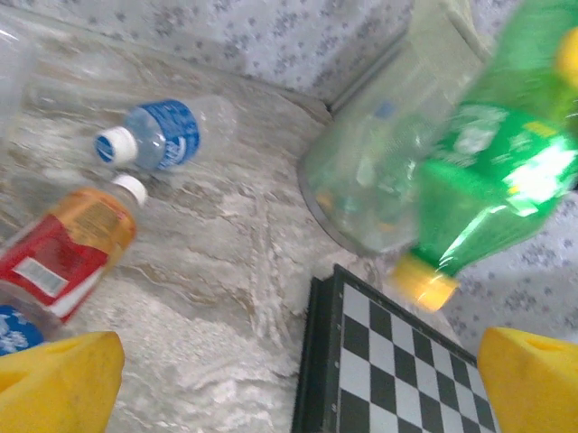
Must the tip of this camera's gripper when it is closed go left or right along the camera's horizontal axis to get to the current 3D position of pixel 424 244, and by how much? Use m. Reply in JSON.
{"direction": "right", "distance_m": 0.061}

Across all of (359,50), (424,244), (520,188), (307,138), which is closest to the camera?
(520,188)

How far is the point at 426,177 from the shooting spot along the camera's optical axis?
162 mm

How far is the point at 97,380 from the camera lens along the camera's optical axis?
3.28 inches

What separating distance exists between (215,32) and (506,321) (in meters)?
0.69

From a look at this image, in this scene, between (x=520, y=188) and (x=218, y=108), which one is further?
(x=218, y=108)

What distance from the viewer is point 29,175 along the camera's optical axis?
284mm

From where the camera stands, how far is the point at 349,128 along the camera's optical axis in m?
0.47

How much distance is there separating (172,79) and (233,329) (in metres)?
0.34

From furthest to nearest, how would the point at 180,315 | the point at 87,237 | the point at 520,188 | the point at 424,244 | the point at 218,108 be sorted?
the point at 218,108
the point at 180,315
the point at 87,237
the point at 424,244
the point at 520,188

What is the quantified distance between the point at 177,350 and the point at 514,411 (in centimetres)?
26.3

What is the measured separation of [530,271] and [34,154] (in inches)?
27.81

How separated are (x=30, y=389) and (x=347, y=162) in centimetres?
43.3

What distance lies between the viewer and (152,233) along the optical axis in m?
0.33

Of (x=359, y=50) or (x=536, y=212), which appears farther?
(x=359, y=50)

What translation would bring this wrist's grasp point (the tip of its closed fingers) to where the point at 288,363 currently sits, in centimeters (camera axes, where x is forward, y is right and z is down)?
(25.9, -0.6, 11.1)

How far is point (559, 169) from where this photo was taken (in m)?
0.14

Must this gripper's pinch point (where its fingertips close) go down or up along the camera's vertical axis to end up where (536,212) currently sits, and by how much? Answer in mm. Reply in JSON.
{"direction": "up", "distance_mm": 37}

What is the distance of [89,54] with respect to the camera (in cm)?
39.6

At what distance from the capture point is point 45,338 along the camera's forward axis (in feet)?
0.65

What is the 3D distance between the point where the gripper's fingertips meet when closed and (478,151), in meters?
0.11

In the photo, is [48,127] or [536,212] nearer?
[536,212]

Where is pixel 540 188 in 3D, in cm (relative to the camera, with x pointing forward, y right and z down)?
(14.1, 10.0, -1.2)

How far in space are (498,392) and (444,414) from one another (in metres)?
0.39

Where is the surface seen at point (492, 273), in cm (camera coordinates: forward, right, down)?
(63.8, 36.1, 10.3)

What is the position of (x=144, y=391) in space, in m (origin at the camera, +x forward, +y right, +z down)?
(0.258, -0.109, 0.129)

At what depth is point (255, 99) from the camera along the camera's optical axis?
58.0 centimetres
